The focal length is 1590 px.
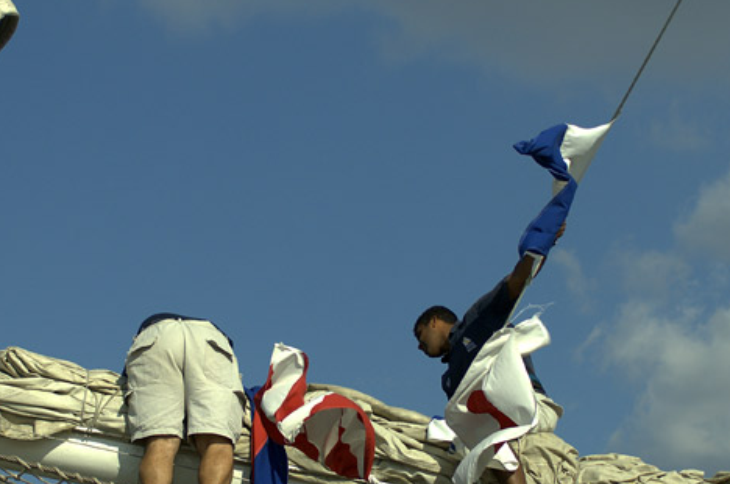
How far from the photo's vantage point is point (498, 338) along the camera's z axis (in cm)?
648

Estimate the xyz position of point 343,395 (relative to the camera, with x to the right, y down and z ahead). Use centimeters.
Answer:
(-9, 63, 649)

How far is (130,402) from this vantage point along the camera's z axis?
20.9 ft

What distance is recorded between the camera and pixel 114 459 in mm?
6318

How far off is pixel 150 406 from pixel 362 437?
861mm

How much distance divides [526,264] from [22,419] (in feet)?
7.15

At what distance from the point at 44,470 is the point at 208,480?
25.3 inches

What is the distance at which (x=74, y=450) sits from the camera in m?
6.30

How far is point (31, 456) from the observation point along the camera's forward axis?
6.29m

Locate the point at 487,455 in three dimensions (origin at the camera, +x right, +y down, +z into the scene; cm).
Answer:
(49, 84, 630)

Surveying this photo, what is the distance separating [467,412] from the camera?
21.2 ft

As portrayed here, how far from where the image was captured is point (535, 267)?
265 inches

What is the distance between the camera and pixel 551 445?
663cm

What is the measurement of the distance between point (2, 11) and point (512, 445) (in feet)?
9.82

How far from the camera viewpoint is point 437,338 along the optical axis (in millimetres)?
7289

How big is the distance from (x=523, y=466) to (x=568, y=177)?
1.33 meters

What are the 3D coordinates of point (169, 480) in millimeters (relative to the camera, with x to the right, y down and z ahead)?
(-766, 930, 6164)

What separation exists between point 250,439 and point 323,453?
0.30 m
